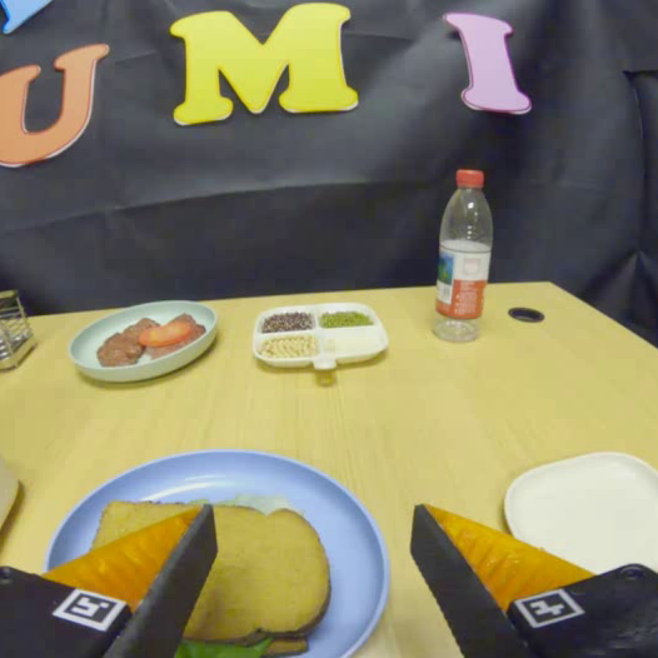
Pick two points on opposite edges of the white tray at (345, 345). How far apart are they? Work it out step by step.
Physical size: about 16.6 cm
Edges: (251, 341), (386, 332)
Apparent size = sqrt((386 - 251)^2 + (341 - 332)^2) = 135 px
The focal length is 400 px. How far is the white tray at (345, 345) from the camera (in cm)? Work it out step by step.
Distance from the camera = focal length * physical size / apparent size = 400 * 16.6 / 135 = 49.2 cm
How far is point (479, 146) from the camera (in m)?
0.69
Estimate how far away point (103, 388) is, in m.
0.41
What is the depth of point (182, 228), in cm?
71.7
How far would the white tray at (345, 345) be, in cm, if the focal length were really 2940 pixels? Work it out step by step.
Distance from the camera = focal length * physical size / apparent size = 2940 * 16.6 / 135 = 361.5 cm
